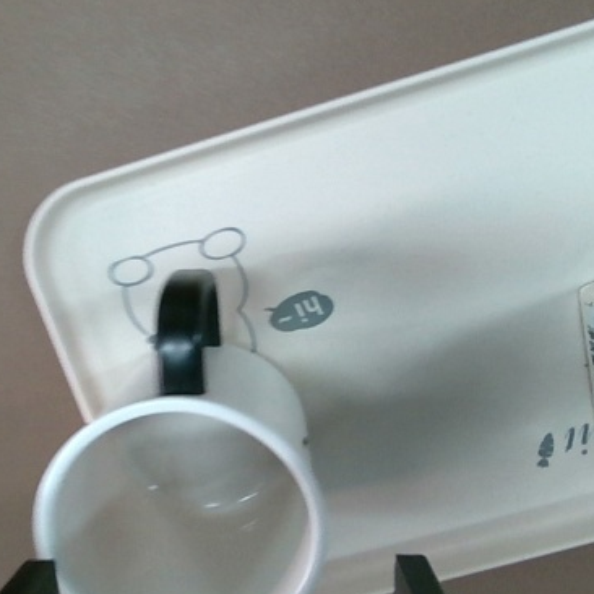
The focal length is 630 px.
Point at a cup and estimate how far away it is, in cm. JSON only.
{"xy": [177, 518], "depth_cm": 28.5}
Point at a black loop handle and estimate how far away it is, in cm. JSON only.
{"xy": [189, 307], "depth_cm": 20.8}
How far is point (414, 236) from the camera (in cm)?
26.6
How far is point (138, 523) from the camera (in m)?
0.265
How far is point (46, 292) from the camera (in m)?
0.272
